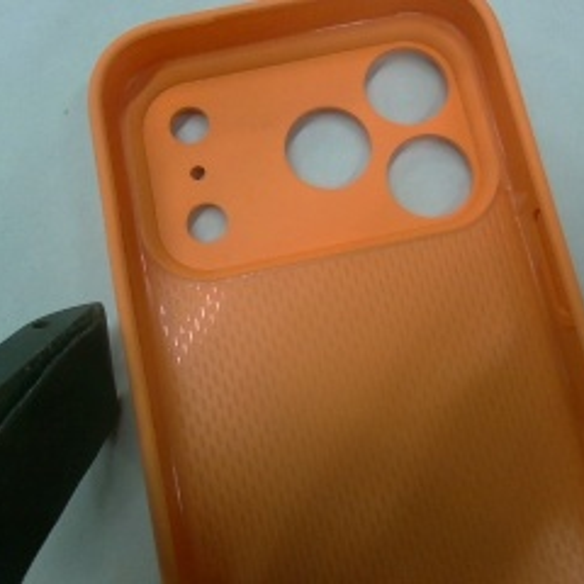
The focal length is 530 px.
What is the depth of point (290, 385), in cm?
9.5
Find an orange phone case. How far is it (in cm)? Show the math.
Position in the image: (383, 444)
Edge pixels: (127, 345), (574, 273)
Apparent size = sqrt((574 - 127)^2 + (345 - 273)^2) = 453 px
True size: about 7.3 cm
Depth = focal length * true size / apparent size = 530 * 7.3 / 453 = 8.5 cm
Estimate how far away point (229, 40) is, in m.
0.10
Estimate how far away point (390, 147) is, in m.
0.10
